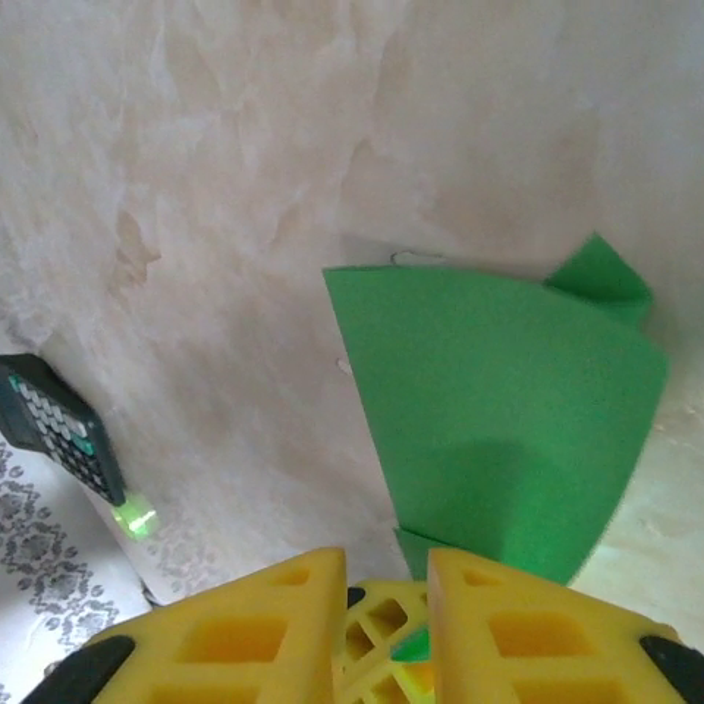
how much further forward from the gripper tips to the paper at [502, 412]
5.3 centimetres

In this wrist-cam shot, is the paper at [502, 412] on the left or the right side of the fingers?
right

